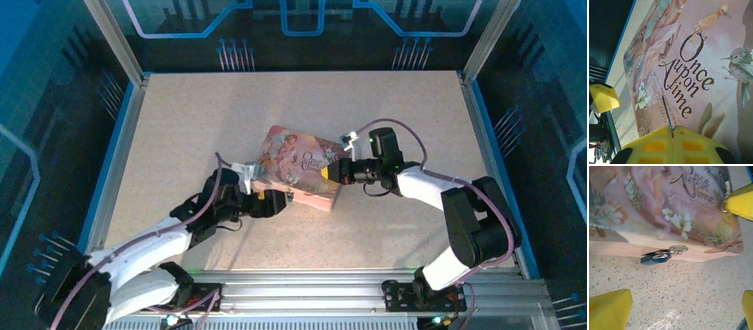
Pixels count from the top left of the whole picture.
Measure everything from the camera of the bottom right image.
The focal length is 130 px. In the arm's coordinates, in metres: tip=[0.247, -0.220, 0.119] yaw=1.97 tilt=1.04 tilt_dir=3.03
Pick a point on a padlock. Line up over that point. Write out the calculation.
Padlock: pixel (656, 257)
Spot straight below the gripper: (634, 297)
Gap right in the picture ≈ 0.003 m
Gap up in the picture ≈ 0.042 m
Picture right, in the arm's axes = (cos(yaw), sin(yaw)) = (cos(1.97), sin(1.97)) = (-0.389, 0.921)
Picture up, in the arm's axes = (-sin(yaw), cos(yaw)) = (-0.921, -0.389)
Move = gap right × picture right + gap up × picture up = 0.003 × (-0.389, 0.921) + 0.042 × (-0.921, -0.389) = (-0.040, -0.014) m
Goal = tip + move = (0.247, -0.220) + (-0.040, -0.014) = (0.207, -0.234) m
Length of the move = √((-0.040)² + (-0.014)²) = 0.042 m
Lined up already (within 0.02 m)? 0.042 ≥ 0.02, so no
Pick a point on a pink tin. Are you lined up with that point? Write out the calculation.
Pink tin: pixel (678, 207)
Spot straight below the gripper: (634, 297)
Gap right in the picture ≈ 0.003 m
Gap up in the picture ≈ 0.089 m
Picture right, in the arm's axes = (cos(yaw), sin(yaw)) = (cos(1.97), sin(1.97)) = (-0.389, 0.921)
Picture up, in the arm's axes = (-sin(yaw), cos(yaw)) = (-0.921, -0.389)
Move = gap right × picture right + gap up × picture up = 0.003 × (-0.389, 0.921) + 0.089 × (-0.921, -0.389) = (-0.083, -0.032) m
Goal = tip + move = (0.247, -0.220) + (-0.083, -0.032) = (0.164, -0.252) m
Length of the move = √((-0.083)² + (-0.032)²) = 0.089 m
Lined up (within 0.02 m)? 0.089 ≥ 0.02, so no
